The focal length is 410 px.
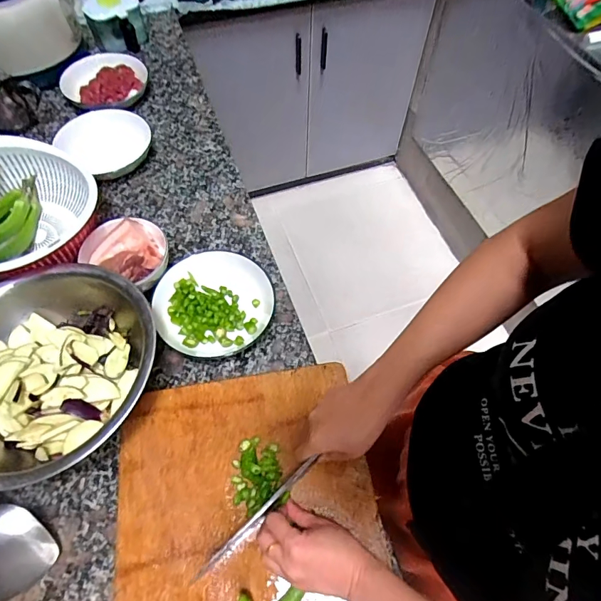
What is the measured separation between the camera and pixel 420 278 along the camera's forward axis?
5.152 feet

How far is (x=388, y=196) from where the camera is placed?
165.9 centimetres

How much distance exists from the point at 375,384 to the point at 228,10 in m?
1.147

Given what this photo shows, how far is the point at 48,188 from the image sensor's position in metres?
0.684

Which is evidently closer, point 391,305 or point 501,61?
point 501,61

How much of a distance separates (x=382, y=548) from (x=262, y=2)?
1264 mm

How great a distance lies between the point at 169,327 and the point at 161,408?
0.383ft

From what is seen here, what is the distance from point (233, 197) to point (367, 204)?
1.012 meters

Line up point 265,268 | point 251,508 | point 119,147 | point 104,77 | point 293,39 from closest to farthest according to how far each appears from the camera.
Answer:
point 251,508 → point 265,268 → point 119,147 → point 104,77 → point 293,39

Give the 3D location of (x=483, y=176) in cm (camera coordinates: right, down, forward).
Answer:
(58.9, -39.9, 131.3)

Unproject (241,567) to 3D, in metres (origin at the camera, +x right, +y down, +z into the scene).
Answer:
(-0.064, 0.290, 0.451)

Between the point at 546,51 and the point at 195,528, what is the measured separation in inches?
45.63

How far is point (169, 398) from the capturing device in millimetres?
535

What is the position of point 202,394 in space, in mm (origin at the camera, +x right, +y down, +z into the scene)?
(-127, 123, 539)

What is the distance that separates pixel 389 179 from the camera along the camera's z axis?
171.9cm

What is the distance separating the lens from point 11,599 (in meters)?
0.448

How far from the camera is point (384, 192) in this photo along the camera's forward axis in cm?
167.7

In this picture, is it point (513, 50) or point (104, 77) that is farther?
point (513, 50)

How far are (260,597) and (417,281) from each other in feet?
4.247

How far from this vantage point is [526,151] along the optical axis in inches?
42.81

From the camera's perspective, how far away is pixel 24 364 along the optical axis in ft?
1.718

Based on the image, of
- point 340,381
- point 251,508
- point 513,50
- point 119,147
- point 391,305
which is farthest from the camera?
point 391,305

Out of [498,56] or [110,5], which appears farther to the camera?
[498,56]
